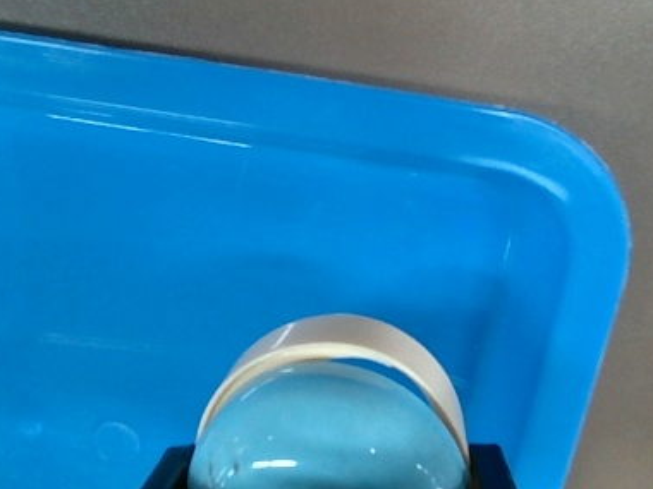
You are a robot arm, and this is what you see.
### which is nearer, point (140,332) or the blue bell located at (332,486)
blue bell located at (332,486)

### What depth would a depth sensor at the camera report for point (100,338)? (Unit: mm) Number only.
217

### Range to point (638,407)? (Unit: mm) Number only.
204

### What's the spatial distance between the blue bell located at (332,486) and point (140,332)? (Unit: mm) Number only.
112

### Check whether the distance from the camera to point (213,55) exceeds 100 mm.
Yep.

